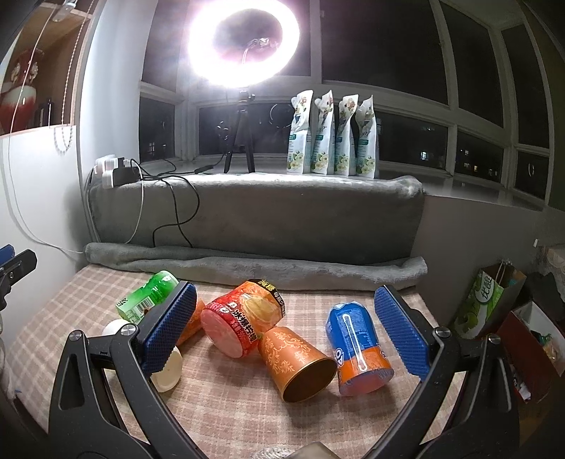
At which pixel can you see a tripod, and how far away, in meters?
(243,112), 0.449 meters

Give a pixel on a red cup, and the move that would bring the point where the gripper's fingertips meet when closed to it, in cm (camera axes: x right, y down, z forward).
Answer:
(244, 319), offset (-4.7, 7.5, 10.4)

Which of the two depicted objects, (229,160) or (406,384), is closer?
(406,384)

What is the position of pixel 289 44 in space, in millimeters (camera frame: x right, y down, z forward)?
(12, -407, 373)

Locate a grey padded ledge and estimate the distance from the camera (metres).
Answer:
[254, 215], 0.413 metres

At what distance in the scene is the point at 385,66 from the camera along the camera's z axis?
903 mm

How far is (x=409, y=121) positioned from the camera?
1.009 metres

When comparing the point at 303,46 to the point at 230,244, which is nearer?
the point at 230,244

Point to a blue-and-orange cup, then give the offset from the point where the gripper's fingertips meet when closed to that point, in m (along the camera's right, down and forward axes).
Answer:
(358,348), offset (0.081, 0.101, 0.071)

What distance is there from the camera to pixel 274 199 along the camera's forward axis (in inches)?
15.79

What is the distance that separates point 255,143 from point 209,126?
0.958 feet

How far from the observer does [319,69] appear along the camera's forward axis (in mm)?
921

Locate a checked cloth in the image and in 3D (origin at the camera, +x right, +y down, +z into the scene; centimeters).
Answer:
(219, 395), at (-7.6, 20.6, 19.0)

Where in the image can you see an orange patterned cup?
(295, 357)

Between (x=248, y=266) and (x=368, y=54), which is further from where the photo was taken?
(x=368, y=54)

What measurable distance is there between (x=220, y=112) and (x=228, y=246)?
0.952m

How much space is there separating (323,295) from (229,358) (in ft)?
0.678

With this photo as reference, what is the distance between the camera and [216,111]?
107.2 cm

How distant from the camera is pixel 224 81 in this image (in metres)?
0.413

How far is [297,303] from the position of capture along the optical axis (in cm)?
36.4

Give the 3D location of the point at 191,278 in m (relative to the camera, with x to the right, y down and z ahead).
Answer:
(-0.190, 0.114, 0.410)

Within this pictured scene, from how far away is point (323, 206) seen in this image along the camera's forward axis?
0.400 m

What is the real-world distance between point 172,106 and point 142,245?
34.82 inches
